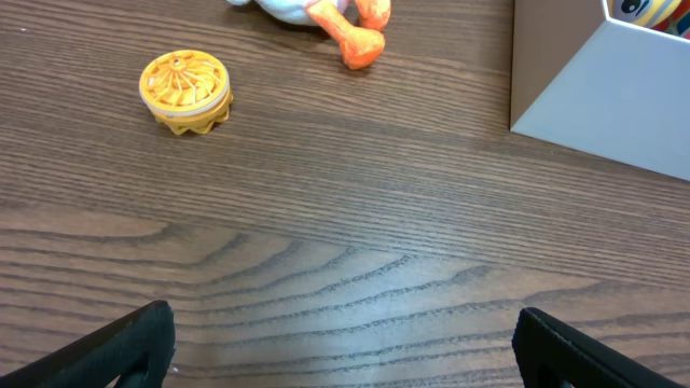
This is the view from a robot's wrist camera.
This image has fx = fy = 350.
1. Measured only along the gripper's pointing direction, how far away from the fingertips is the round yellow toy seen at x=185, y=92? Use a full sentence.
Along where the gripper points, the separation between its tips and the round yellow toy seen at x=185, y=92 is 13.6 centimetres.
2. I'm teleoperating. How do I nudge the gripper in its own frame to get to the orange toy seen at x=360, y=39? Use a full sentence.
Move the gripper 1.0 centimetres right, 6.3 centimetres up and 18.8 centimetres forward.
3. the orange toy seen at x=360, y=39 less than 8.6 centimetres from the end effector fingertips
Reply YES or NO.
NO.
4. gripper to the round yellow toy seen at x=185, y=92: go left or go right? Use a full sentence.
Horizontally, the round yellow toy seen at x=185, y=92 is offset from the gripper to the left.
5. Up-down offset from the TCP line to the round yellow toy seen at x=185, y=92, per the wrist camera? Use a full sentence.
In tool coordinates, the vertical delta from the gripper's pointing axis to the round yellow toy seen at x=185, y=92 is 3.7 centimetres up.
